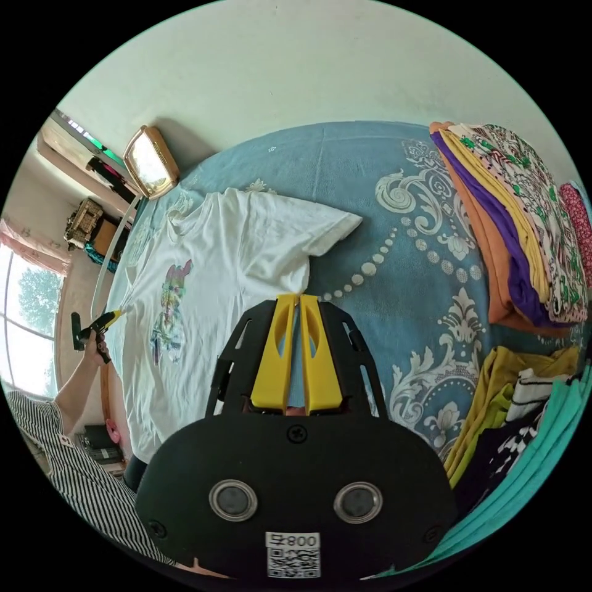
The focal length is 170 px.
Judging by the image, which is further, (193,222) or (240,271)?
(193,222)

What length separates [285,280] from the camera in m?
0.28

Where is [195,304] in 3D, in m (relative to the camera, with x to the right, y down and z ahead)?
(-0.224, 0.008, 0.344)

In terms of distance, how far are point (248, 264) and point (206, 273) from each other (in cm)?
11.7

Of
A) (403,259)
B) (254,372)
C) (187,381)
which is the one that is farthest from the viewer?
(187,381)

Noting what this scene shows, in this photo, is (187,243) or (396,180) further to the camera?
(187,243)

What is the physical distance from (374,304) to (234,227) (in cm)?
32.4

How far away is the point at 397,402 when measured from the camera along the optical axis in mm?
178

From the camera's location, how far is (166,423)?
0.951 feet

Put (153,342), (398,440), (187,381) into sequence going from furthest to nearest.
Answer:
(153,342) > (187,381) > (398,440)

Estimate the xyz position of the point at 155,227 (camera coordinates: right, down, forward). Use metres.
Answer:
(-0.650, -0.337, 0.591)

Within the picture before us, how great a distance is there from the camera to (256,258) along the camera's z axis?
1.018 ft

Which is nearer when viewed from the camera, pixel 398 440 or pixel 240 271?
pixel 398 440

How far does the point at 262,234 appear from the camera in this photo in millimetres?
322

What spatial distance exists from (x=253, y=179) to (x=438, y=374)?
566mm

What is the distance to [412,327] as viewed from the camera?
195 mm

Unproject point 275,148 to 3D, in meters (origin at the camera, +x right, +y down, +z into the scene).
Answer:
(-0.063, -0.458, 0.398)

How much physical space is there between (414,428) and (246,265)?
376mm

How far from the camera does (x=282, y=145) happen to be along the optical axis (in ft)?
1.28

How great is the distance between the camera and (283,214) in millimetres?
320

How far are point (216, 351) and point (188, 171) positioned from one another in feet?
2.95

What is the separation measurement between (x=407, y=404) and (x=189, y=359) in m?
0.40

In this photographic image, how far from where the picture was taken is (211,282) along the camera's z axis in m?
0.34
